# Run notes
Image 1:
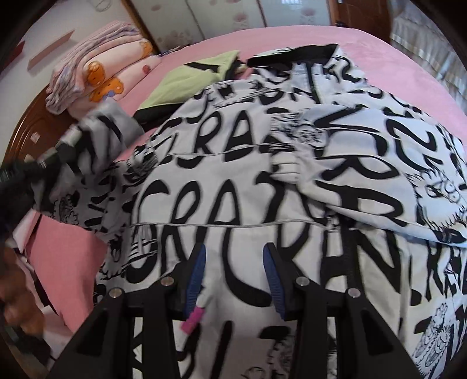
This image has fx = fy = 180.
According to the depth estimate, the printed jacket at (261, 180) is 0.20 meters from the camera.
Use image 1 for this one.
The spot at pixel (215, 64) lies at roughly 0.37 meters from the camera.
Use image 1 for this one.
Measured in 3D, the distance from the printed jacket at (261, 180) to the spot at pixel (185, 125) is 0.19 meters.
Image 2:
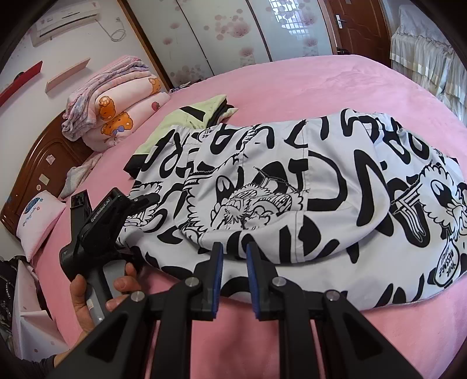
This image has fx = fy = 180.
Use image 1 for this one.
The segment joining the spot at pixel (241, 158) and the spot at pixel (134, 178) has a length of 0.19 meters.
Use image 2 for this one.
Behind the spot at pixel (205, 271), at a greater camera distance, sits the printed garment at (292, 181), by 0.11 meters.
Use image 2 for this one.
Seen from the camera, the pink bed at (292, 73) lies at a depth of 0.62 meters.
